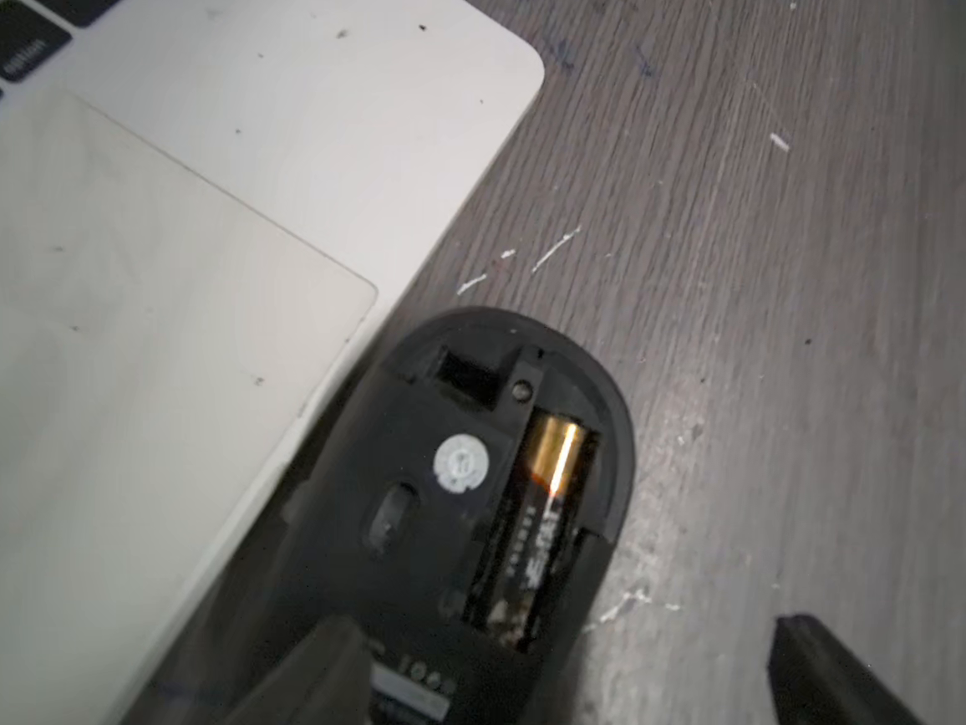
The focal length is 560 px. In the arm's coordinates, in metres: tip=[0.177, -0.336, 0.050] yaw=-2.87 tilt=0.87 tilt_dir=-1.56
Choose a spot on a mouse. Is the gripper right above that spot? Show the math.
Mouse: at (479, 510)
Where the gripper would land: (545, 644)
Offset right in the picture ≈ -0.014 m
Offset up in the picture ≈ 0.021 m
Picture right, in the arm's axes = (cos(yaw), sin(yaw)) = (cos(-2.87), sin(-2.87)) = (-0.963, -0.268)
Picture up, in the arm's axes = (-sin(yaw), cos(yaw)) = (0.268, -0.963)
Move = offset right · picture right + offset up · picture up = -0.014 · (-0.963, -0.268) + 0.021 · (0.268, -0.963) = (0.019, -0.016) m
Goal = tip + move = (0.177, -0.336) + (0.019, -0.016) = (0.196, -0.352) m
Length of the move = √(0.019² + (-0.016)²) = 0.025 m
Lined up (within 0.02 m)? 0.025 ≥ 0.02, so no
